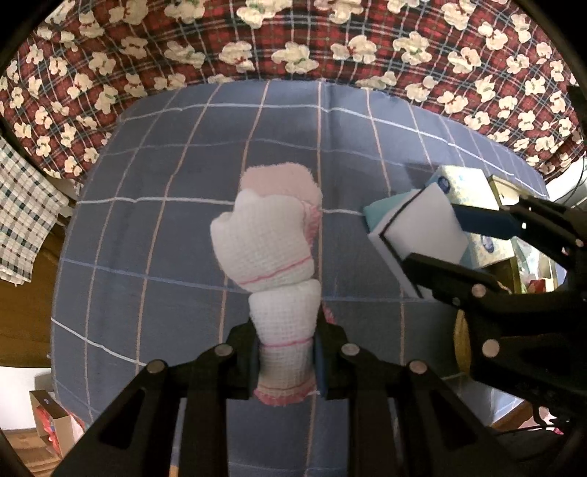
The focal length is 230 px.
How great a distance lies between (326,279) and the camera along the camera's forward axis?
0.210 metres

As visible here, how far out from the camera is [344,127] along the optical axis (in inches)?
10.96

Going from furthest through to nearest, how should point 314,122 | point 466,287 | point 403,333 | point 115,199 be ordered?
point 314,122, point 115,199, point 403,333, point 466,287

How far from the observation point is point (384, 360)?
0.609 feet

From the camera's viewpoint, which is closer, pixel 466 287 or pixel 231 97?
pixel 466 287

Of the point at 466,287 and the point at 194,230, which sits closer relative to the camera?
the point at 466,287

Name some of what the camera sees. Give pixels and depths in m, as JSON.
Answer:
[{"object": "blue checked cover", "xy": [147, 228], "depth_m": 0.218}]

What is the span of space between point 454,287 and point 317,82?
0.401 meters

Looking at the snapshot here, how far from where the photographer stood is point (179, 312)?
0.631 feet

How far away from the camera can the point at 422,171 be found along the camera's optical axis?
26.5cm

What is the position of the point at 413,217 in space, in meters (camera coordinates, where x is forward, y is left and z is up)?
(0.110, -0.070, 0.019)

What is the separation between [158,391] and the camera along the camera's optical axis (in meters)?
0.052

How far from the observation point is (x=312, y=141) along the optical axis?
0.870 ft

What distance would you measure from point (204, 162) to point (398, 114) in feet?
1.076

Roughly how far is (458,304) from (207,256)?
0.677 ft

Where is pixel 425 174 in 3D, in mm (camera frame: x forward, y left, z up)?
(263, -199, 109)

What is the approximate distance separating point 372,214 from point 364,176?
0.060 meters

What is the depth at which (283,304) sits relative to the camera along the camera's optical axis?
0.088 m
